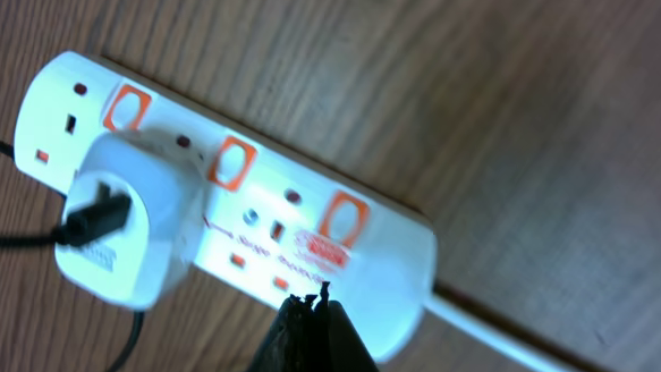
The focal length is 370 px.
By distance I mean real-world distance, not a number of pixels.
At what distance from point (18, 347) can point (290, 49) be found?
0.270m

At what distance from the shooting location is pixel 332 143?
17.9 cm

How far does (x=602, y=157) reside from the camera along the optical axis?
0.163 m

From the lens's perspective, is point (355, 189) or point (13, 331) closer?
point (355, 189)

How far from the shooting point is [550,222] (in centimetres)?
17.2

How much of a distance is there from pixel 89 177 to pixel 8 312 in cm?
18.4

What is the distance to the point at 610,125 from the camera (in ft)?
0.523

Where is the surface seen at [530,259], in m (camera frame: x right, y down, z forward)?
(0.095, 0.035, 0.176)

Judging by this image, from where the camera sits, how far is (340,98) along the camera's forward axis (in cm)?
17.3

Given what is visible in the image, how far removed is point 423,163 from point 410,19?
0.065 meters

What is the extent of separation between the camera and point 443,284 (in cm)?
18.5

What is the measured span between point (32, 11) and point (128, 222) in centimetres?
14.5

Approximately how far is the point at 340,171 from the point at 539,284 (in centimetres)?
11.0

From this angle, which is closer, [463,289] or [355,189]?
[355,189]

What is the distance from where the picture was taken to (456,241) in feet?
0.591

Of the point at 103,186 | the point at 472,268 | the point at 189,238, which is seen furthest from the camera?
the point at 472,268

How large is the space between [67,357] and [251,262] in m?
0.172

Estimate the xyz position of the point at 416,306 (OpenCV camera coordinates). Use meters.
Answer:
(0.038, 0.054, 0.165)

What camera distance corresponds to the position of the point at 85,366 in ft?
0.778

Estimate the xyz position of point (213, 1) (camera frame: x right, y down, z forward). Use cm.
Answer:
(-5.6, -8.8, 17.3)

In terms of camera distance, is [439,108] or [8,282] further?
[8,282]

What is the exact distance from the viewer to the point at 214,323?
0.701ft

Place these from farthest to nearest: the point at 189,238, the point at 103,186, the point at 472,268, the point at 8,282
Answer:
the point at 8,282, the point at 472,268, the point at 189,238, the point at 103,186
